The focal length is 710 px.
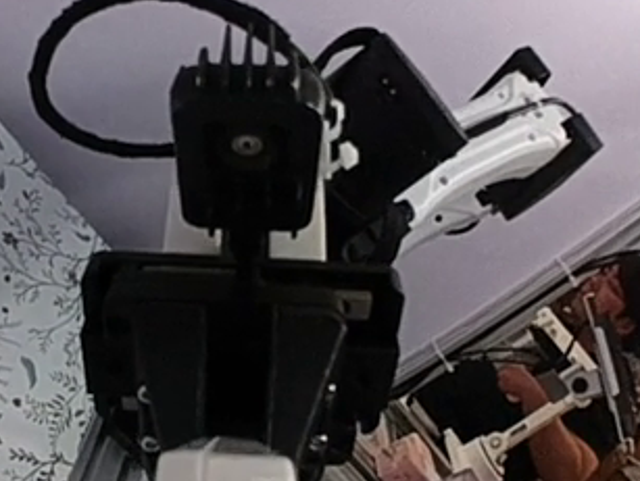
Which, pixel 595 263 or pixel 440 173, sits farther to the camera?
pixel 595 263

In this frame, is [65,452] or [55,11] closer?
[65,452]

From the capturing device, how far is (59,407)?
1.623ft

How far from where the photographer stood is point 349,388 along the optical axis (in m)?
0.23

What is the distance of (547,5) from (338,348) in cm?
64.0

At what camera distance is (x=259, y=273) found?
0.701 feet

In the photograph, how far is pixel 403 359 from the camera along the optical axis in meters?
0.86

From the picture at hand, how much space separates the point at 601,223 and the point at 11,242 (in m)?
0.64

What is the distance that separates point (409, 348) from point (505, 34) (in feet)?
1.26

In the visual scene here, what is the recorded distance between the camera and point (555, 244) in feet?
2.67

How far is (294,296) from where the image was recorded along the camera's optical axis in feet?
0.68

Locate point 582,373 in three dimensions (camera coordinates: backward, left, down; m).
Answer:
(-0.919, -0.361, 0.177)

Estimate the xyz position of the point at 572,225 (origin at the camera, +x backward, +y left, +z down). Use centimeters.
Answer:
(-80.5, -29.7, -1.8)

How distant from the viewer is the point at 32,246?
59.9 cm

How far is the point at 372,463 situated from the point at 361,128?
2.829ft

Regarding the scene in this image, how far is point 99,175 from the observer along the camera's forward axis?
746mm

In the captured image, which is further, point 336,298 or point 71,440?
point 71,440

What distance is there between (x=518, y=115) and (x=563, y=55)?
0.972ft

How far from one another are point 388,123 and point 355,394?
10.4cm

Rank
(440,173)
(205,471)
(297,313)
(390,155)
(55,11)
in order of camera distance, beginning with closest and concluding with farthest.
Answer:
(205,471)
(297,313)
(390,155)
(440,173)
(55,11)

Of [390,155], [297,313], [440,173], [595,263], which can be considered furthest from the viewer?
[595,263]

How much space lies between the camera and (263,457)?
72 millimetres

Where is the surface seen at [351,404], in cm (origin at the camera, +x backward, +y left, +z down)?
(-23.0, -1.1, 5.4)
